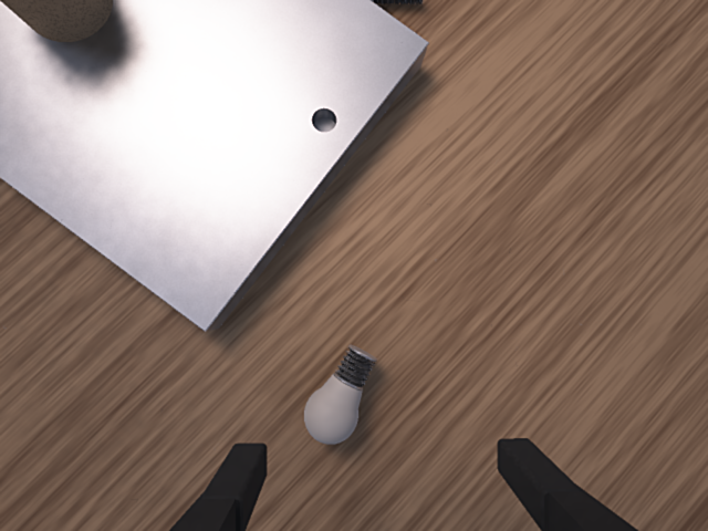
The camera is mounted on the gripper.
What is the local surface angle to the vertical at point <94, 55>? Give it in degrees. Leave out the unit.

90

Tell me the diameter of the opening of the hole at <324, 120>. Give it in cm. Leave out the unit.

1.3

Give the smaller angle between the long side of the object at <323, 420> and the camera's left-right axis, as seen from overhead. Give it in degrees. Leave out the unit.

62

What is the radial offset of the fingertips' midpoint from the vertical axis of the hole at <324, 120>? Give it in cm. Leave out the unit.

13.8

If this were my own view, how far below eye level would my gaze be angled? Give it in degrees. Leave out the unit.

84

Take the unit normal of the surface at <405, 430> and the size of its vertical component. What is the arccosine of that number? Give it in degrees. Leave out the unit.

0

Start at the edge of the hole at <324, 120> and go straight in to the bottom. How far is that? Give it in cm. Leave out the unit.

1.0

